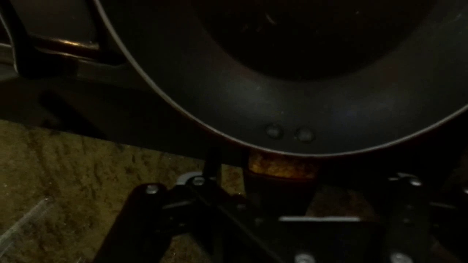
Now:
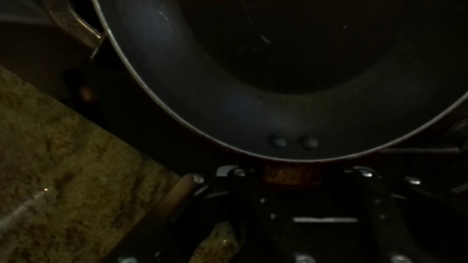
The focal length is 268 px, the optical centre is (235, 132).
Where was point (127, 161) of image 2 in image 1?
[17, 137]
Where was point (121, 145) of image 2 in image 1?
[3, 124]
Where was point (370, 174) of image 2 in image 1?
on the gripper
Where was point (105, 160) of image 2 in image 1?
[0, 144]
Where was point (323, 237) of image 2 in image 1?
on the gripper
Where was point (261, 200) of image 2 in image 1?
on the gripper
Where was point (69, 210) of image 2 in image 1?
[6, 201]
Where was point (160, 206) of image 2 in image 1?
on the gripper
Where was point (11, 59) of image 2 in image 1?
out of view
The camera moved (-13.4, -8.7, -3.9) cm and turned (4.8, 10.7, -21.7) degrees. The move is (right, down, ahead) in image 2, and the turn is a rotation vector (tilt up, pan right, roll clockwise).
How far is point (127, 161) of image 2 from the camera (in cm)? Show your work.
Same point in image 1: (17, 137)
Lens distortion: small
Corrected for the turn = (17, 137) rotated by (-4.8, -10.7, 21.7) degrees = (-66, 55)
Parallax in x = -66 − 127 = -193 px
Pixels from centre = -66 − 235 = -301 px
Depth = (focal length × move right − pixels from centre × move ahead) ÷ parallax = (268 × (-13.4) − (-301) × (-3.9)) ÷ (-193) = (-3591.2 − 1173.9) ÷ (-193) = -4765.1 ÷ (-193) = 24.7 cm
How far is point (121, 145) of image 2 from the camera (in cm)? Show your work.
Same point in image 1: (3, 124)
Lens distortion: small
Corrected for the turn = (3, 124) rotated by (-4.8, -10.7, 21.7) degrees = (-76, 34)
Parallax in x = -76 − 121 = -197 px
Pixels from centre = -76 − 235 = -311 px
Depth = (focal length × move right − pixels from centre × move ahead) ÷ parallax = (268 × (-13.4) − (-311) × (-3.9)) ÷ (-197) = (-3591.2 − 1212.9) ÷ (-197) = -4804.1 ÷ (-197) = 24.4 cm
